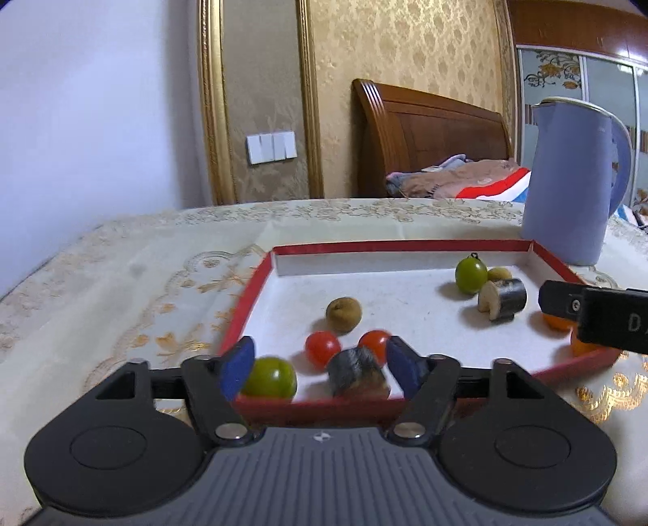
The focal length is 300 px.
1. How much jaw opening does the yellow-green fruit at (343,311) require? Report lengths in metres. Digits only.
0.028
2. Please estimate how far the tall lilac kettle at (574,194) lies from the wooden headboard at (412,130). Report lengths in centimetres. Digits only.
110.8
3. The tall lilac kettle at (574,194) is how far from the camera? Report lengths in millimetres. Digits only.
297
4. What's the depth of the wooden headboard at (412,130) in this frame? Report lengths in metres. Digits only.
1.261
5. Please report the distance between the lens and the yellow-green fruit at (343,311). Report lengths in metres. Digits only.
0.237
